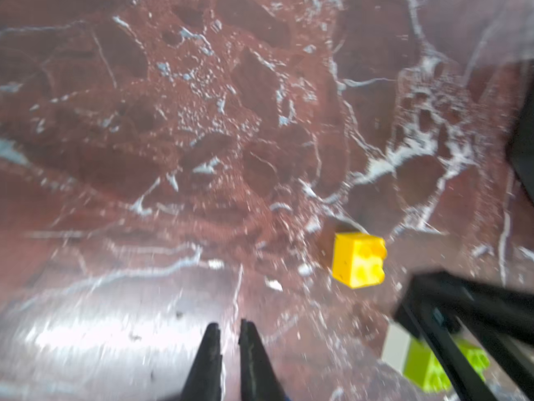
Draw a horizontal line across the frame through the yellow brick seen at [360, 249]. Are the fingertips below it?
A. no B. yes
B.
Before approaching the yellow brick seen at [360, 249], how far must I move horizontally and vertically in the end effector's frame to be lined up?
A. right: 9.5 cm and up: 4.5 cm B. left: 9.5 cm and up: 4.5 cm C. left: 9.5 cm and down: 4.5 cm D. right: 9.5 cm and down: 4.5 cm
D.
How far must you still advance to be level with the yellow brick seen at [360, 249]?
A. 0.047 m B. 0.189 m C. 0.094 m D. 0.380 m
C.
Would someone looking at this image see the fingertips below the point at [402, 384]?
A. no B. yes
A.
